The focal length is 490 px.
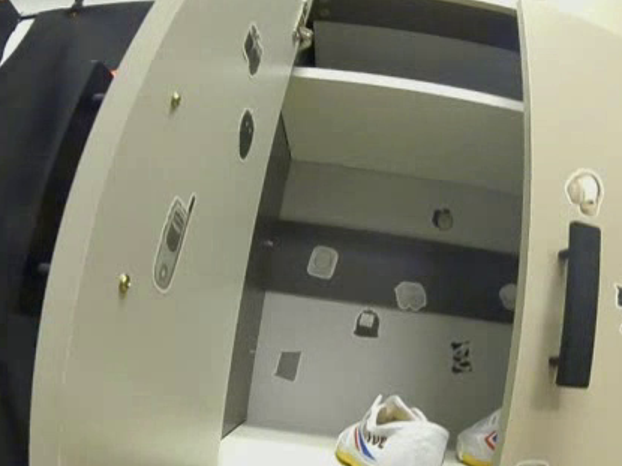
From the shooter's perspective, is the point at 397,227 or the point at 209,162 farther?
the point at 397,227

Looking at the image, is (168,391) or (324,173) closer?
(168,391)

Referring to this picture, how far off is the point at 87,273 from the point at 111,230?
0.078 ft

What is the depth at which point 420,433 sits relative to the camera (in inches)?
13.30

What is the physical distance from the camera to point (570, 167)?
0.372 meters

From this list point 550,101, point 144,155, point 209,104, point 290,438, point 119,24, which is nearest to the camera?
point 144,155

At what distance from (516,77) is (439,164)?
200 mm

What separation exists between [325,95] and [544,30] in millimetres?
254

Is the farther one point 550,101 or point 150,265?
point 550,101

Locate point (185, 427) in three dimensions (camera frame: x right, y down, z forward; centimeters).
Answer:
(-8.4, 13.9, 27.8)

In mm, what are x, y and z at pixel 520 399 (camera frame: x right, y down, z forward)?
(159, 138, 316)

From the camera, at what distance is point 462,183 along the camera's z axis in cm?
68.8

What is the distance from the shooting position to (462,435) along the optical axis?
504mm

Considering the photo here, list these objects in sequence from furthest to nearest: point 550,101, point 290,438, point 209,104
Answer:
point 290,438 > point 550,101 > point 209,104

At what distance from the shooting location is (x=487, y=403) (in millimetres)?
611

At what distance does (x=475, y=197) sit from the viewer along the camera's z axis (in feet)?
2.247

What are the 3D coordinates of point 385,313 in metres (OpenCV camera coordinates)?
(0.104, 0.126, 0.650)

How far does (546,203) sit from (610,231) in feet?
0.226

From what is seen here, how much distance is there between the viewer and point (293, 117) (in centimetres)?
58.5

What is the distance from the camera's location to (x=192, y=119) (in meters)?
0.243

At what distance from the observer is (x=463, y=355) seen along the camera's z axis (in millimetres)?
630

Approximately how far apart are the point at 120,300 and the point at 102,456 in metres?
0.074

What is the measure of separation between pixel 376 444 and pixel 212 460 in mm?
139
